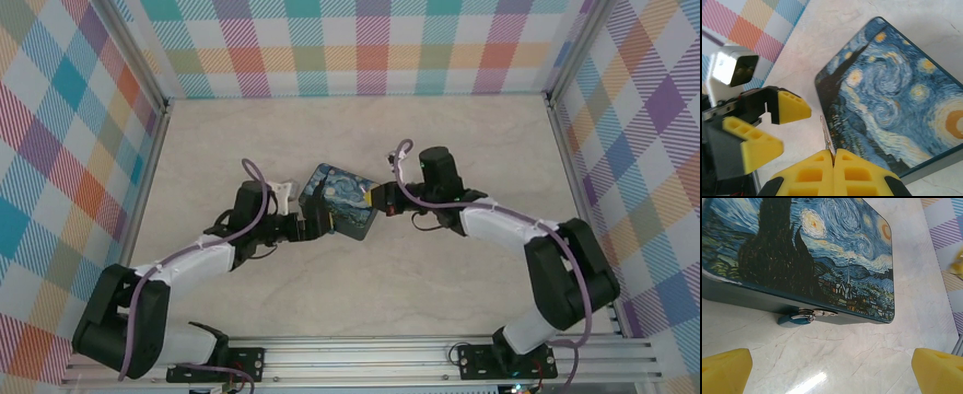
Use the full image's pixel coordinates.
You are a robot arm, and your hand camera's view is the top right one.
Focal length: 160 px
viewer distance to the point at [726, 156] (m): 0.15
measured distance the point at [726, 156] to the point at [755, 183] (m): 0.31
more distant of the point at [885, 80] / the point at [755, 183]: point at [755, 183]
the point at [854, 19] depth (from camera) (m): 0.36
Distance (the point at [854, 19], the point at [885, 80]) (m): 0.25
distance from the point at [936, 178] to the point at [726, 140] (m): 0.21
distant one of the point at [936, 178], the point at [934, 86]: point at [936, 178]
